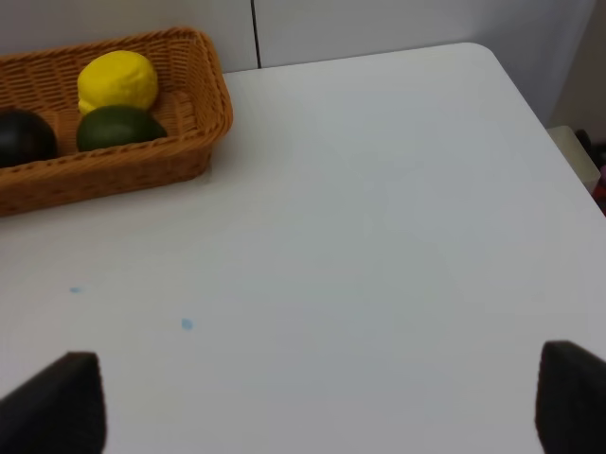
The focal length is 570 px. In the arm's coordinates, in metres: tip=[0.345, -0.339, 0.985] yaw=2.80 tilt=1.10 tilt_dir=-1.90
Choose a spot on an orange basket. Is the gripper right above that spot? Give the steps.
Orange basket: pixel (143, 165)
Where the gripper would land: below the picture
Gap right in the picture ~ -0.144 m
Gap up in the picture ~ 0.303 m
Picture right, in the arm's axes = (cos(yaw), sin(yaw)) = (cos(2.80), sin(2.80)) = (-0.942, 0.335)
Picture up, in the arm's axes = (-sin(yaw), cos(yaw)) = (-0.335, -0.942)
Move = gap right * picture right + gap up * picture up = -0.144 * (-0.942, 0.335) + 0.303 * (-0.335, -0.942) = (0.034, -0.334) m
Goal = tip + move = (0.345, -0.339) + (0.034, -0.334) = (0.379, -0.673) m
Length of the move = sqrt(0.034**2 + (-0.334)**2) = 0.336 m
Lined up (within 0.02 m)? 0.336 >= 0.02, so no
